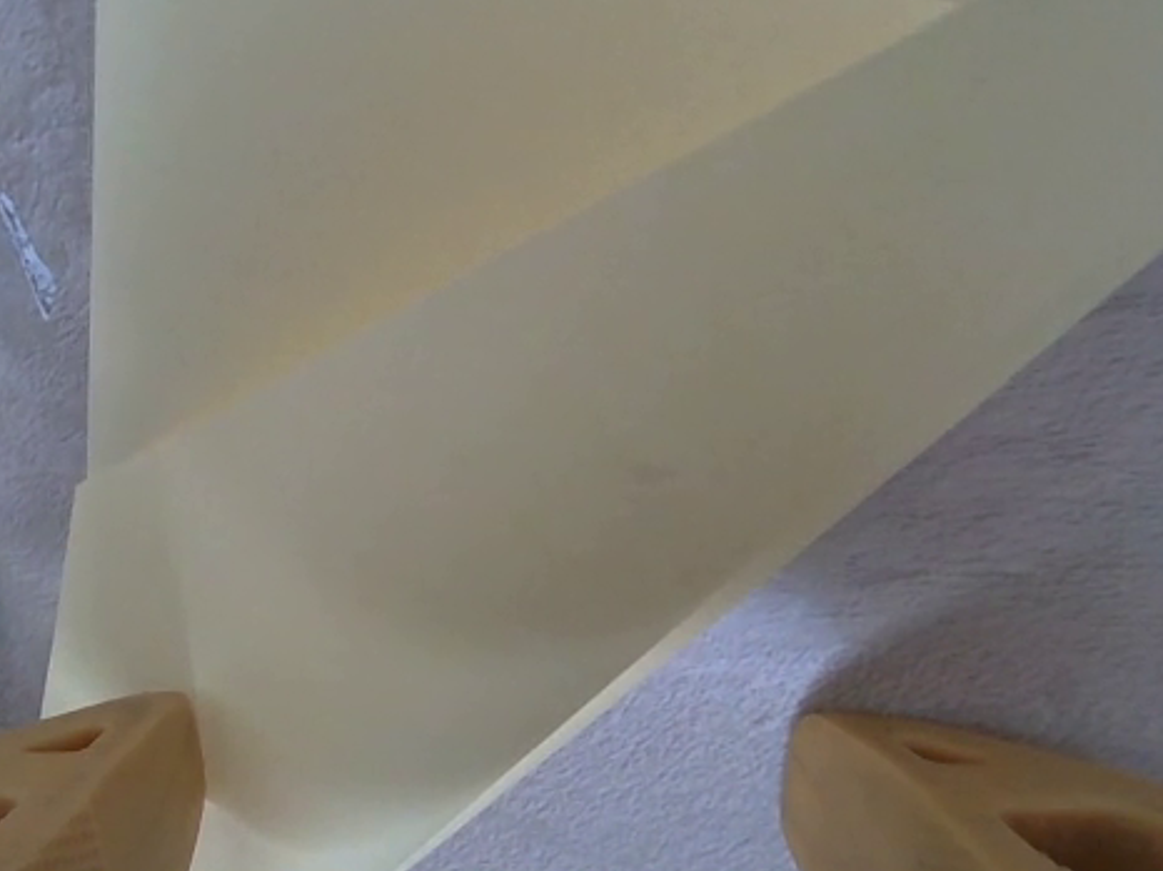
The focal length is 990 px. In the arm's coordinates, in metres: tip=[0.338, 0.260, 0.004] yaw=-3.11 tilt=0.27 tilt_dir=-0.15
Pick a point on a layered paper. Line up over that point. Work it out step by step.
Layered paper: pixel (537, 418)
Where the gripper would land: (514, 727)
Error right in the picture ≈ 0.002 m
Error up in the picture ≈ 0.034 m
Picture right, in the arm's axes = (cos(yaw), sin(yaw)) = (cos(-3.11), sin(-3.11)) = (-1.000, -0.032)
Picture up, in the arm's axes = (-sin(yaw), cos(yaw)) = (0.032, -1.000)
Move = error right × picture right + error up × picture up = 0.002 × (-1.000, -0.032) + 0.034 × (0.032, -1.000) = (-0.001, -0.034) m
Goal = tip + move = (0.338, 0.260) + (-0.001, -0.034) = (0.337, 0.226) m
Length of the move = √((-0.001)² + (-0.034)²) = 0.034 m
Already lined up (within 0.02 m)? 0.034 ≥ 0.02, so no
